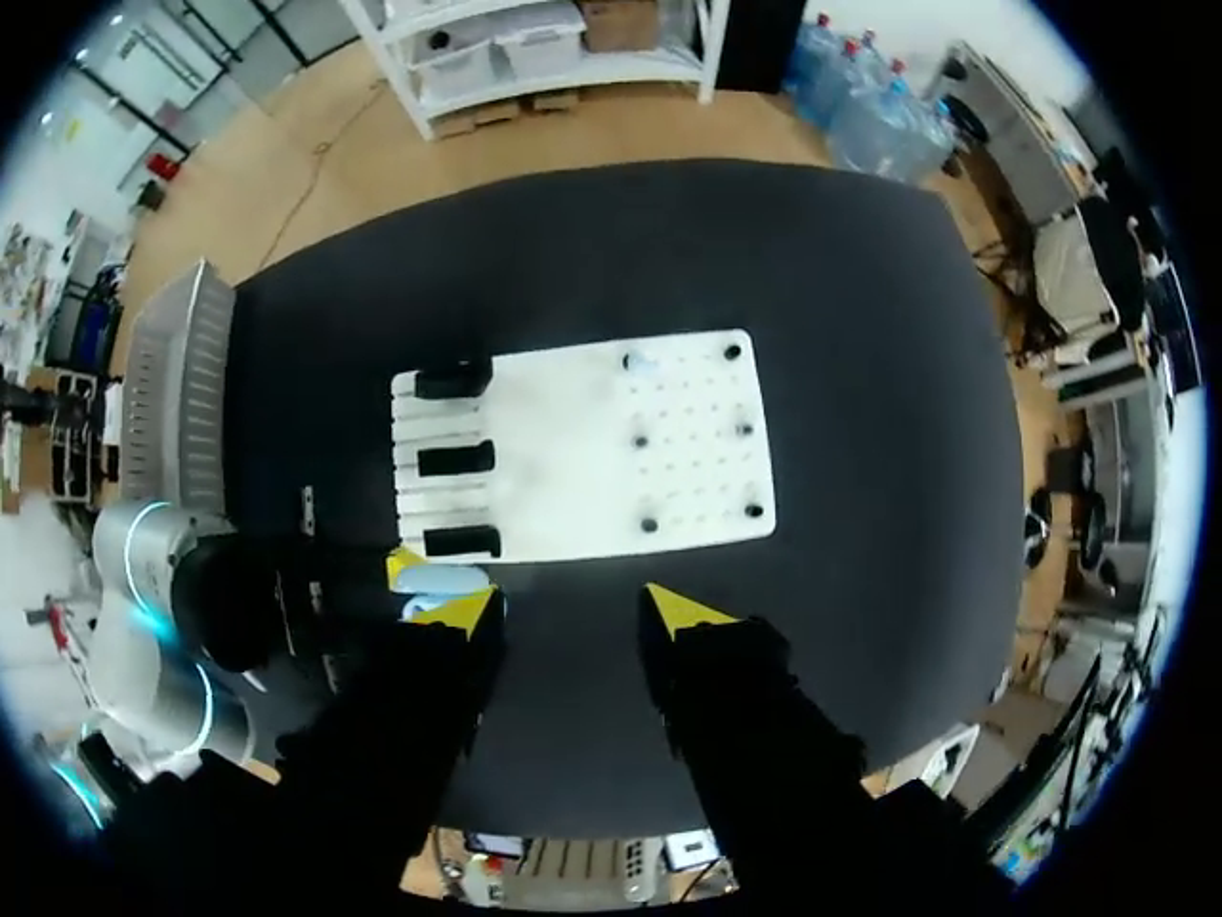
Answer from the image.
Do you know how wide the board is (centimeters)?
about 16.0 cm
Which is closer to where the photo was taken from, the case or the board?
the case
